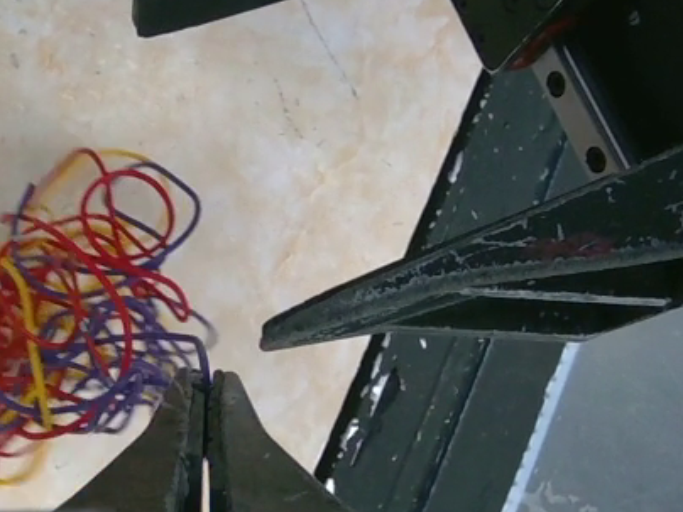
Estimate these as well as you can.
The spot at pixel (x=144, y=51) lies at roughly 33cm from the camera.
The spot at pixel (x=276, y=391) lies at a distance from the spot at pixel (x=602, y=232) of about 27cm.
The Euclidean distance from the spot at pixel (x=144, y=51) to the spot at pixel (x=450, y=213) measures 19cm.
